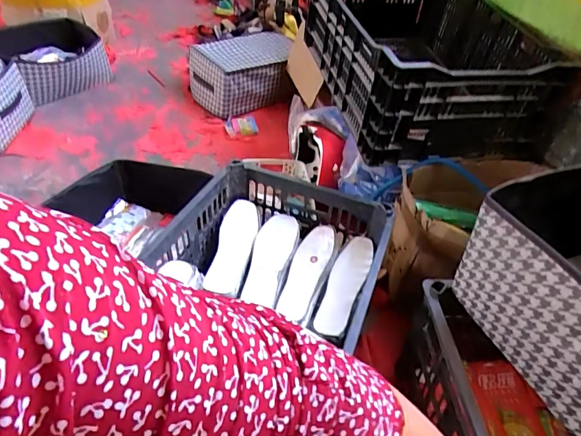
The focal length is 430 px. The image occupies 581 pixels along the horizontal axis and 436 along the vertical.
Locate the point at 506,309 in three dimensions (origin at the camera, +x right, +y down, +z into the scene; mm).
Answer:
(269, 113, 539)

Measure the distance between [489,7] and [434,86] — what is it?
44.4cm

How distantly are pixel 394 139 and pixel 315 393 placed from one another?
673mm

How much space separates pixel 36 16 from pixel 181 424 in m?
2.389

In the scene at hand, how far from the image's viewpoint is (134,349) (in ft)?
0.579

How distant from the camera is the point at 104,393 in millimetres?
170

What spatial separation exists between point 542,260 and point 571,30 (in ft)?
2.219

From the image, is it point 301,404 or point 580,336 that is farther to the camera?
point 580,336

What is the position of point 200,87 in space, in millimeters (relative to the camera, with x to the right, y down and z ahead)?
(-356, -520, 1694)

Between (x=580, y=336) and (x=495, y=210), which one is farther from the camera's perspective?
(x=495, y=210)

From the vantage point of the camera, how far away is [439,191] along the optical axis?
39.42 inches

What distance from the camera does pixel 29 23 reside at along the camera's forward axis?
6.562ft

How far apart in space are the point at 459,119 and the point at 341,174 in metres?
0.327

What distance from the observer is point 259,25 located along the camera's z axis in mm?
1952

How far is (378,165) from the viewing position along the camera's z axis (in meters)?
0.886

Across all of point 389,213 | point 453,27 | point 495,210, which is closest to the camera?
point 495,210

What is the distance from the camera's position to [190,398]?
200mm

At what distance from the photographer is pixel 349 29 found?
96.1 cm

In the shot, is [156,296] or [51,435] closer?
[51,435]

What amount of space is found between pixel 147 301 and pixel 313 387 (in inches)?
4.44

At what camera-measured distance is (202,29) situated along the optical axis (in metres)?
2.417

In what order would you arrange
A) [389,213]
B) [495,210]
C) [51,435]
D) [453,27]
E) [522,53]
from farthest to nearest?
[453,27] → [522,53] → [389,213] → [495,210] → [51,435]

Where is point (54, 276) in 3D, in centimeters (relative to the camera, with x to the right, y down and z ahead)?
(-8.5, 2.1, 15.7)
